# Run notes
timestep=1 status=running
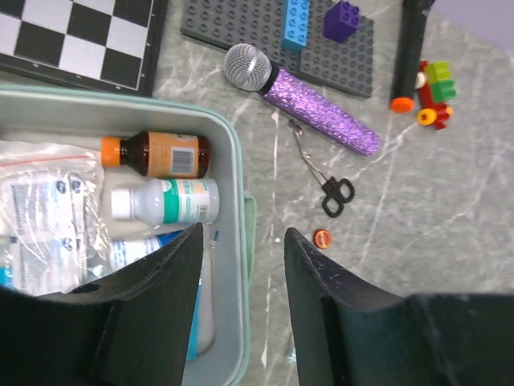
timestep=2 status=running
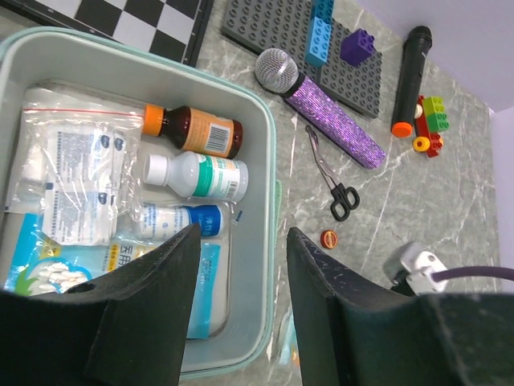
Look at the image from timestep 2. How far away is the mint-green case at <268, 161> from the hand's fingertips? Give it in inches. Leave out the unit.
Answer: 6.8
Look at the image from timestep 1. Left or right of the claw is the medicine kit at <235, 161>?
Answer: left
